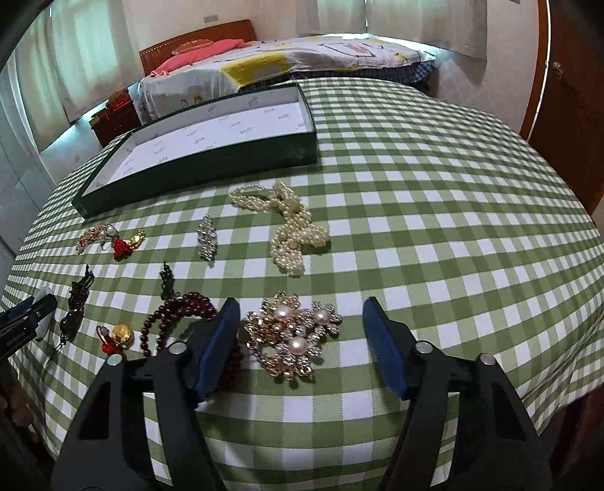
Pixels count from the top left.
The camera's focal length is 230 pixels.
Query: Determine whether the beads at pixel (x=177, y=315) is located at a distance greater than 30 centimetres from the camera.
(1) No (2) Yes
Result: 1
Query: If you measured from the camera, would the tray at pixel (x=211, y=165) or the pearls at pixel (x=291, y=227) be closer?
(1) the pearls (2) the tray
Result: 1
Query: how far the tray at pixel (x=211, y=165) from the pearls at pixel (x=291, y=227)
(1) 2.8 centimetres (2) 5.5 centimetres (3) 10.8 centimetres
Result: 3
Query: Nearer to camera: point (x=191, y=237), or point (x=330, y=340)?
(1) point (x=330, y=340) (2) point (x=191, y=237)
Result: 1
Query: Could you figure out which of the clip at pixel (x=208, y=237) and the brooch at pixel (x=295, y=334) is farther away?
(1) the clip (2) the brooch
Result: 1
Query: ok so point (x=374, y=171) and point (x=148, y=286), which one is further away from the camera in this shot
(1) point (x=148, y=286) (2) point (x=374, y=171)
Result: 2
